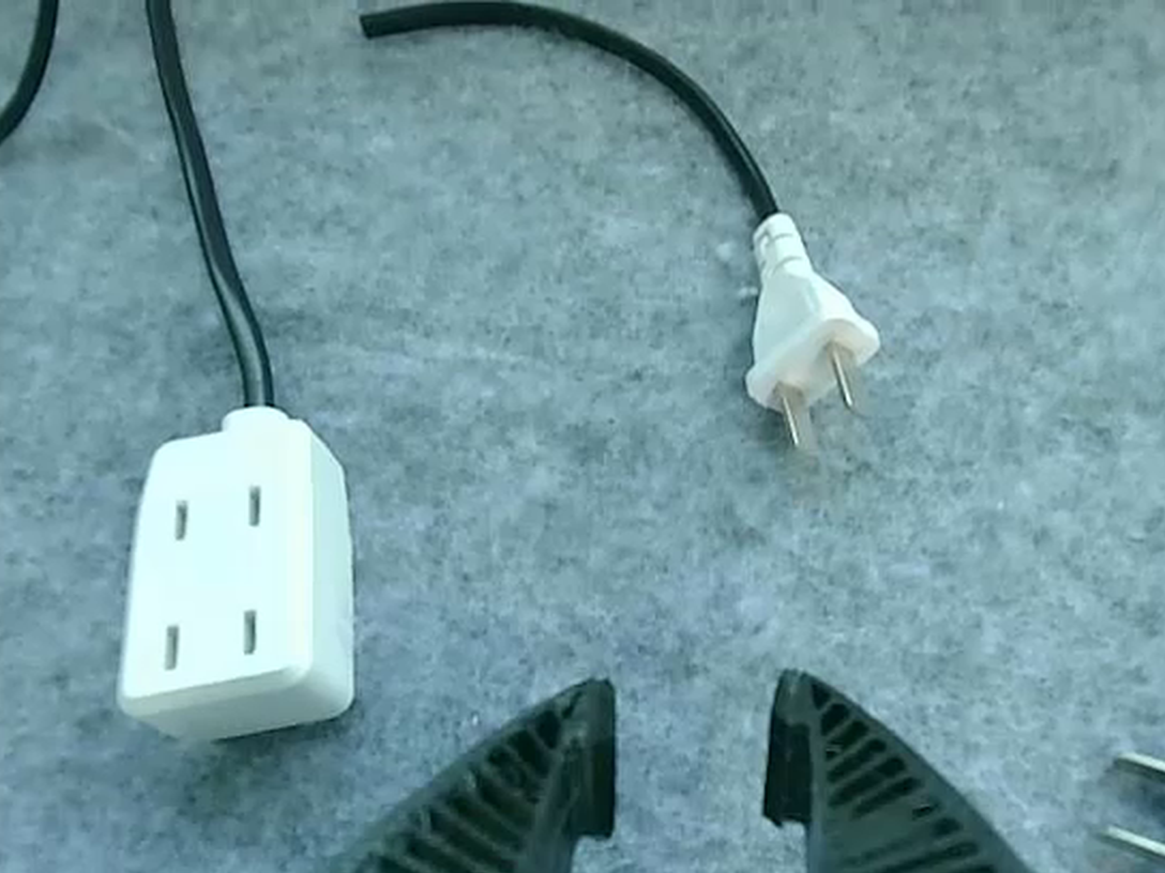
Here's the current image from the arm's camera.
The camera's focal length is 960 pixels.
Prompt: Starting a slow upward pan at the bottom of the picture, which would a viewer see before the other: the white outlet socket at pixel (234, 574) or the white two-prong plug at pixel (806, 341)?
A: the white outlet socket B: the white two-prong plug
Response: A

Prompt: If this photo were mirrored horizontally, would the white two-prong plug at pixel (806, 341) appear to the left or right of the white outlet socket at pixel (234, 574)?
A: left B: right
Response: A

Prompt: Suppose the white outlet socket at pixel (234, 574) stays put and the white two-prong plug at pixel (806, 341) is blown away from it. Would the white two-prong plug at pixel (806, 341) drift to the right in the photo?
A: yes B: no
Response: A

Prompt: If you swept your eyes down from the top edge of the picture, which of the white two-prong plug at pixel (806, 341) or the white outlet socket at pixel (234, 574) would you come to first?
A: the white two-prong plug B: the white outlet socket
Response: A

